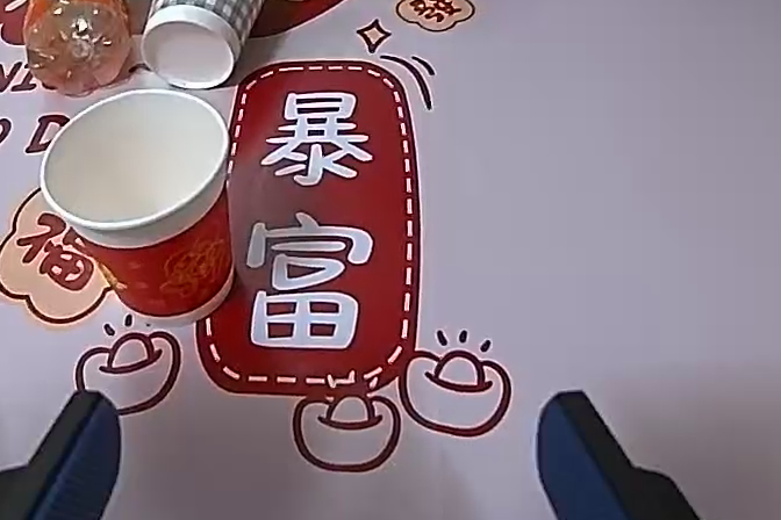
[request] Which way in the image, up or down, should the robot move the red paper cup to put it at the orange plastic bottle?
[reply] up
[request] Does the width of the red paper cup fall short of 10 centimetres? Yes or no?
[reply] Yes.
